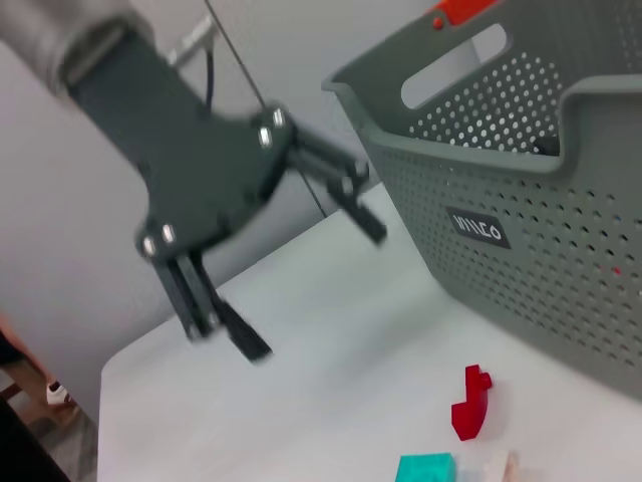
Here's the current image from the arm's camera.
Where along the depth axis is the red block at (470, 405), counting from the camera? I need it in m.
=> about 0.371 meters
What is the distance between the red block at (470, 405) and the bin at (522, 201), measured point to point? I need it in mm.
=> about 140 millimeters
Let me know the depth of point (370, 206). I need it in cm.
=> about 73.5 centimeters
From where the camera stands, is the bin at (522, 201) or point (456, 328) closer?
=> the bin at (522, 201)
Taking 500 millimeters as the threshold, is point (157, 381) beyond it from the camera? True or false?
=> true
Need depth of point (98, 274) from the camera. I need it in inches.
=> about 29.3 inches
